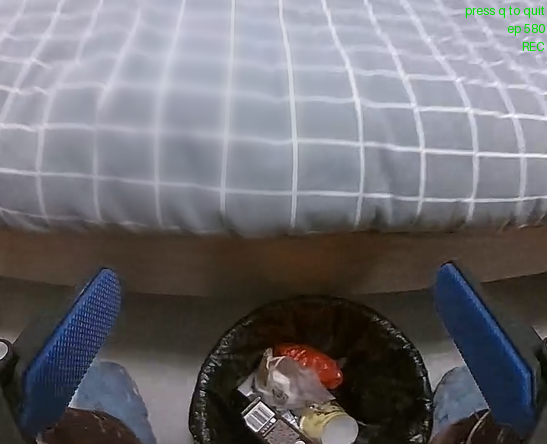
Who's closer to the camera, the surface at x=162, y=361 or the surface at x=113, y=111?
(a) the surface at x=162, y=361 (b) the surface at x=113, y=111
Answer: (b)
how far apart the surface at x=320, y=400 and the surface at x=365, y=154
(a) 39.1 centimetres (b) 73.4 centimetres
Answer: (a)
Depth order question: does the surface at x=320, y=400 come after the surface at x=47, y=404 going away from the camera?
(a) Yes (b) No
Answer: (a)
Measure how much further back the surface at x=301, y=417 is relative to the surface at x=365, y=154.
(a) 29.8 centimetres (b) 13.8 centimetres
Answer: (a)
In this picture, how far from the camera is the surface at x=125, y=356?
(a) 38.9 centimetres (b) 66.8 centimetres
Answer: (b)
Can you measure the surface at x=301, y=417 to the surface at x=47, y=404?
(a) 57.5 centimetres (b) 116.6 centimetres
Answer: (a)
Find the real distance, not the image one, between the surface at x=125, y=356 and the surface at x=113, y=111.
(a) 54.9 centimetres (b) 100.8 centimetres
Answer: (a)
